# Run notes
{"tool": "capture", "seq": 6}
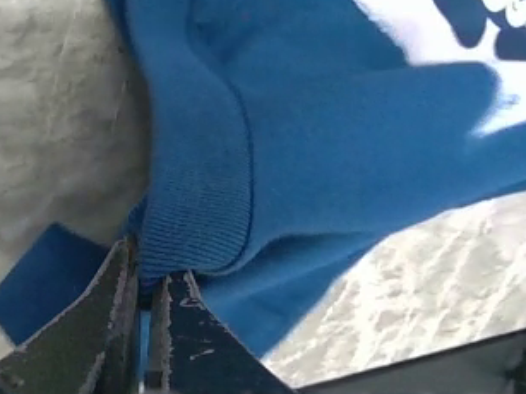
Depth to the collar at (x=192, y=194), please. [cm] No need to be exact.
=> 17 cm
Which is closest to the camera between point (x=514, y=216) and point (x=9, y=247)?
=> Point (x=9, y=247)
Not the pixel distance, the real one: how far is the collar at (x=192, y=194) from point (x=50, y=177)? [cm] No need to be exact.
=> 7 cm
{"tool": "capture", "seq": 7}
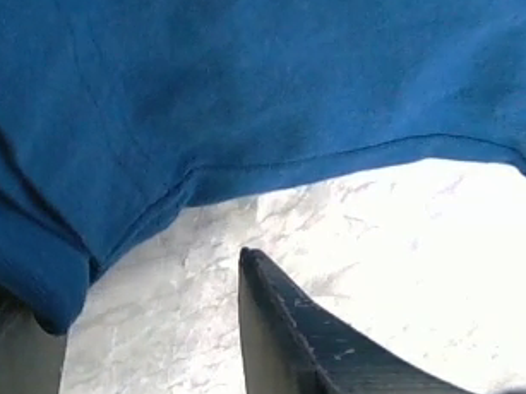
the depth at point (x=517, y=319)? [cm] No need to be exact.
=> 31 cm
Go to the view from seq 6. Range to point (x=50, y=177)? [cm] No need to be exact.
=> 22 cm
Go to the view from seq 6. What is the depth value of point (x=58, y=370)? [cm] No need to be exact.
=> 8 cm
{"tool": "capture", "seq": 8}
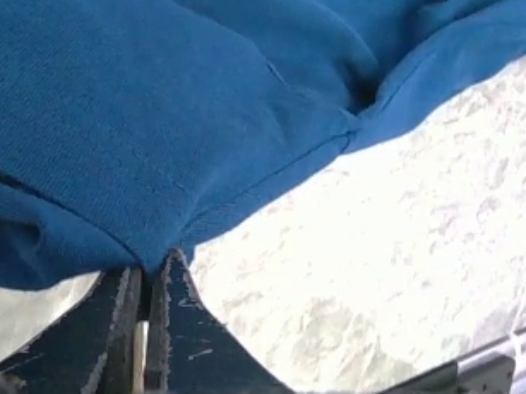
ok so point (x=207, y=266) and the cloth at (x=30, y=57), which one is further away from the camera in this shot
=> Point (x=207, y=266)
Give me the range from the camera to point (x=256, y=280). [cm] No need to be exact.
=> 36 cm
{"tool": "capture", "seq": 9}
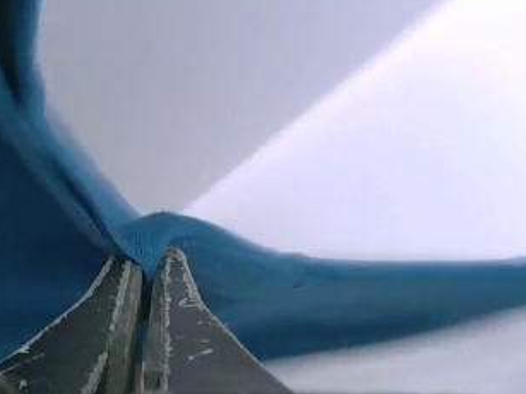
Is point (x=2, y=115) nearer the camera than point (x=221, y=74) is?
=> Yes
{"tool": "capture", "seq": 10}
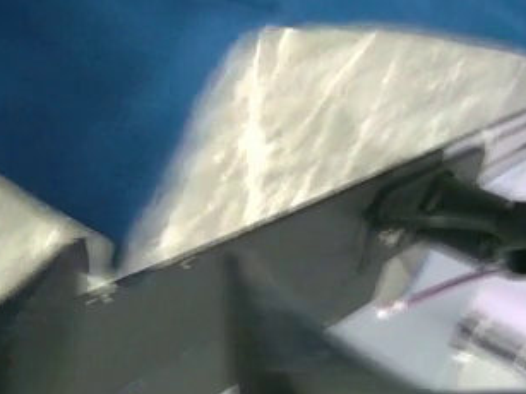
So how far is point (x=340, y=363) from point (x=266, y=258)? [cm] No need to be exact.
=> 33 cm
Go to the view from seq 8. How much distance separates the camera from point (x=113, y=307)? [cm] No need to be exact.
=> 10 cm
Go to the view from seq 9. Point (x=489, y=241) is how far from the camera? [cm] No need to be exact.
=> 81 cm
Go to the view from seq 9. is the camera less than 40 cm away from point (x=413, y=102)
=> No
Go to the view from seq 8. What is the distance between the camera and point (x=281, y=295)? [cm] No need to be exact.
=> 38 cm
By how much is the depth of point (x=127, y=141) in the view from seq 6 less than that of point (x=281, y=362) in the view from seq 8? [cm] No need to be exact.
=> 17 cm
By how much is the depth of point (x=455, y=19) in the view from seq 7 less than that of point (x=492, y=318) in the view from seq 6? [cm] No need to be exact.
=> 26 cm
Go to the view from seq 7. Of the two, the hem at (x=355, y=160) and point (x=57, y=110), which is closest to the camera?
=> Point (x=57, y=110)
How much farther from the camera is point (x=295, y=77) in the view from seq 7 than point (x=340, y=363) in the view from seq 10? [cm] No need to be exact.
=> 7 cm
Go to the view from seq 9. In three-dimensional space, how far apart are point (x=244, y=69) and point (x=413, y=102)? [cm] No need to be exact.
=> 23 cm
